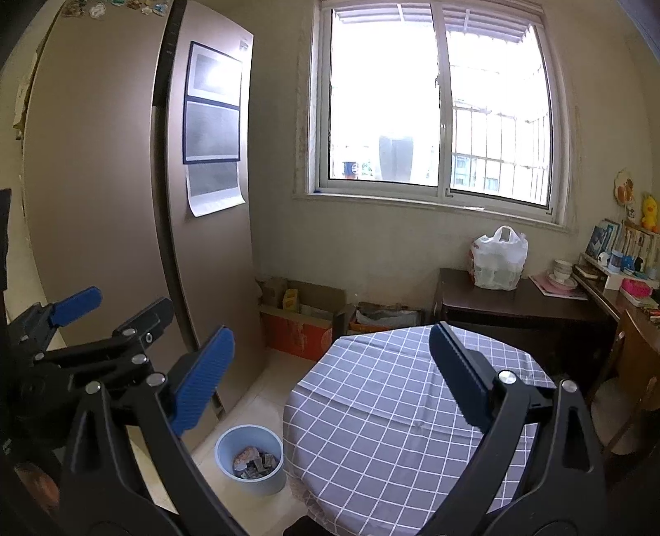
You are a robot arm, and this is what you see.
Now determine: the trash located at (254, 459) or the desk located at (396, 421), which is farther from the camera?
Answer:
the trash
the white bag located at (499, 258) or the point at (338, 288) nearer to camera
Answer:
the white bag located at (499, 258)
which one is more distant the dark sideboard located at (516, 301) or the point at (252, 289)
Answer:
the point at (252, 289)
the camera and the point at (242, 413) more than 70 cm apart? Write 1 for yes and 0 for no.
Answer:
1
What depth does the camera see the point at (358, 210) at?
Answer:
132 cm
